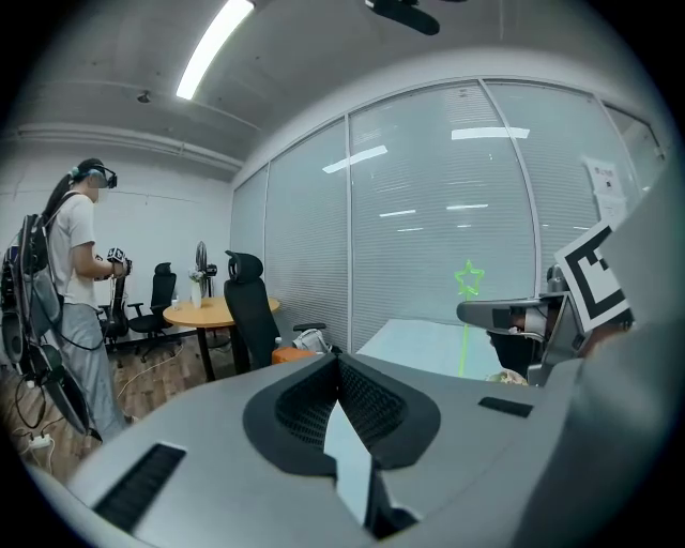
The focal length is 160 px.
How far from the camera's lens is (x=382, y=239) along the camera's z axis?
100.8 cm

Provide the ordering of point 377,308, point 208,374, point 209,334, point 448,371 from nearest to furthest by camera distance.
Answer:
point 448,371 < point 377,308 < point 208,374 < point 209,334

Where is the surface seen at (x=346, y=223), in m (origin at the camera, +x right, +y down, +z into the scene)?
(0.037, -0.373, 1.147)

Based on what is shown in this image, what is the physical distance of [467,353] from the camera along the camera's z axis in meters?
0.49

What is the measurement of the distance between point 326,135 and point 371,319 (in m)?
1.65

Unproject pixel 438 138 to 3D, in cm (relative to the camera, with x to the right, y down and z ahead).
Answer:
(62.1, -87.0, 76.0)

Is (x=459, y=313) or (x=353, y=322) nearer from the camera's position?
(x=459, y=313)

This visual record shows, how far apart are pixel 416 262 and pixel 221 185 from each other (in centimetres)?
333.5

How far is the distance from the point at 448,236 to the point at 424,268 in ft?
0.76

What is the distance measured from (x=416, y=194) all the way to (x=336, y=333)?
3.701 feet

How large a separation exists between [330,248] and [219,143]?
3.07 m

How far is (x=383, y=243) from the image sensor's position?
1.01 meters

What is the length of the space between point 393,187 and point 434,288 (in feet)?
2.23

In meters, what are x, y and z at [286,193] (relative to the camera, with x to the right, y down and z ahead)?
(-0.569, -0.844, 1.531)

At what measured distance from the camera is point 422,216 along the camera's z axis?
0.87m

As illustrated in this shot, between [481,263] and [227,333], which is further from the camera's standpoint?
[227,333]

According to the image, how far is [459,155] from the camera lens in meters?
0.71

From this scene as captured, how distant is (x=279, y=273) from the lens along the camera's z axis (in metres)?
1.59

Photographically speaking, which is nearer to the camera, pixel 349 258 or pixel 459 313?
pixel 459 313

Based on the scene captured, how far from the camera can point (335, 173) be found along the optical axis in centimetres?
118.7

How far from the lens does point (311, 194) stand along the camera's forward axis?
133.1 cm

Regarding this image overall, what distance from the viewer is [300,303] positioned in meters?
1.44

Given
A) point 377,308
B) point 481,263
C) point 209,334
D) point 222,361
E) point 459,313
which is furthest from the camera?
point 209,334
